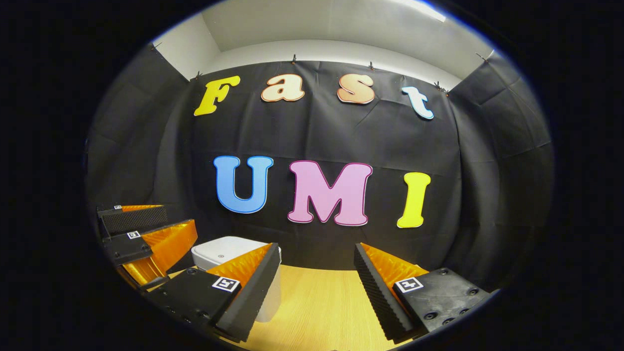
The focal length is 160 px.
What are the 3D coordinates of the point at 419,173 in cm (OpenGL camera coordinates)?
(52.7, 1.7, -65.1)

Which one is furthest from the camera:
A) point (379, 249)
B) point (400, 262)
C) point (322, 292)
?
point (379, 249)

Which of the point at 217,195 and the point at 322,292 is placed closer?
the point at 322,292

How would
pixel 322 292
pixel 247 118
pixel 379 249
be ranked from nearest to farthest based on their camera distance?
pixel 322 292
pixel 379 249
pixel 247 118

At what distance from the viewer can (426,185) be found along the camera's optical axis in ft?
2.108

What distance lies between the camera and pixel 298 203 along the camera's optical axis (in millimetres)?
686

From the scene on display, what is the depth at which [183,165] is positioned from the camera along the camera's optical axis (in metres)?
0.658

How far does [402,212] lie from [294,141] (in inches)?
25.20

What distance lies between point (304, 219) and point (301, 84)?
0.785 meters

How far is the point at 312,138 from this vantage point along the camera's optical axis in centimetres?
70.1

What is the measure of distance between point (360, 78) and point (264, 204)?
3.064 ft

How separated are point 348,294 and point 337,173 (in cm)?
61.3

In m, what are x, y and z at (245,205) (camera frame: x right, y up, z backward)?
(-0.323, -0.162, -0.704)

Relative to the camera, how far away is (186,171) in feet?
2.240

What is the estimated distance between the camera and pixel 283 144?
2.326ft

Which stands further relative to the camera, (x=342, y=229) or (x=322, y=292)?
(x=342, y=229)

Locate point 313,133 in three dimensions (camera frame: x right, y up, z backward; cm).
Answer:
(0.8, 22.0, -70.3)

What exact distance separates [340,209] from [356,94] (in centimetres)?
67.3

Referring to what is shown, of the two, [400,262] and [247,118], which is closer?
[400,262]

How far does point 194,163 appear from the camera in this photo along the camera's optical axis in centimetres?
70.5

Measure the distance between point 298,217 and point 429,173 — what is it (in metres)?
0.702

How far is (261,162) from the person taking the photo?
705 millimetres

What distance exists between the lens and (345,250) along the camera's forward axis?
2.200ft
